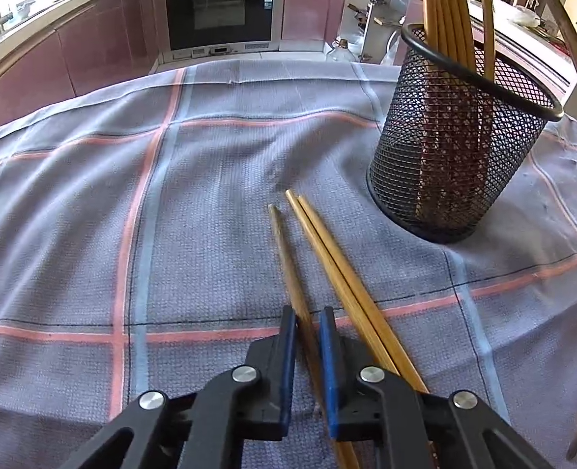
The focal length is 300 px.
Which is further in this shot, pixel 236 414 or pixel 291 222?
pixel 291 222

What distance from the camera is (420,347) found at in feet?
0.40

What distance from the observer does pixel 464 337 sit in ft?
0.40

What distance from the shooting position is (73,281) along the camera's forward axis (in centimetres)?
12.6

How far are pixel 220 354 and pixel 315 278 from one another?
0.06 m

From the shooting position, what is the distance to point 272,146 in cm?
19.0

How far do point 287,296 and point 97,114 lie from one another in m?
0.22

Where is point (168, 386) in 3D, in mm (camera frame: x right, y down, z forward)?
(-50, 61, 105)

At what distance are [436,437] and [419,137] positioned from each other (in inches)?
4.76

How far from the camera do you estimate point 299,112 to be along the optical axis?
21.7 cm

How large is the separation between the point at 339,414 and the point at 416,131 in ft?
0.39

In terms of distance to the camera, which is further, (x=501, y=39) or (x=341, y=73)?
(x=501, y=39)

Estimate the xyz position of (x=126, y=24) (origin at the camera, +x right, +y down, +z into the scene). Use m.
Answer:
(-0.858, -1.080, 1.112)

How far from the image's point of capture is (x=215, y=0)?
63.04 inches

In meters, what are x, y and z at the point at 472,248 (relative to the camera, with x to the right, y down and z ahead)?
(0.107, 0.008, 0.153)

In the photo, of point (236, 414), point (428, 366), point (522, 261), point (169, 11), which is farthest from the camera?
point (169, 11)

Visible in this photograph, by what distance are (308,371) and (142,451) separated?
7.9 centimetres

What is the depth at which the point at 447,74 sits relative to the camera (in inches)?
3.72

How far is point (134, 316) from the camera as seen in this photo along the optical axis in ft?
0.40

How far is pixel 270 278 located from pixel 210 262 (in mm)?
30

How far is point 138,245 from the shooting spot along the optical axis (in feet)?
0.47

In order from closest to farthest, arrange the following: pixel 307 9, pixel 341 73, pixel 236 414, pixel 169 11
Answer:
pixel 236 414 → pixel 341 73 → pixel 169 11 → pixel 307 9

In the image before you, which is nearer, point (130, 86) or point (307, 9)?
point (130, 86)
